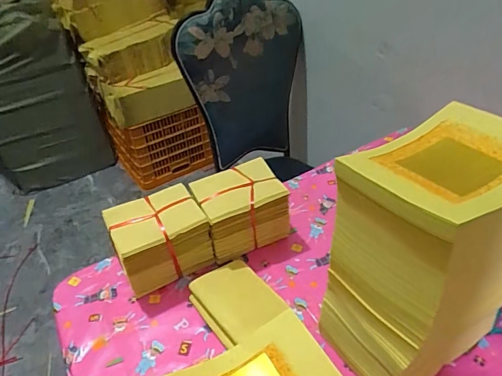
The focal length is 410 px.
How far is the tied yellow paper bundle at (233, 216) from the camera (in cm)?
83.2
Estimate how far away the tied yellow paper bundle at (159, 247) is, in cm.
78.5
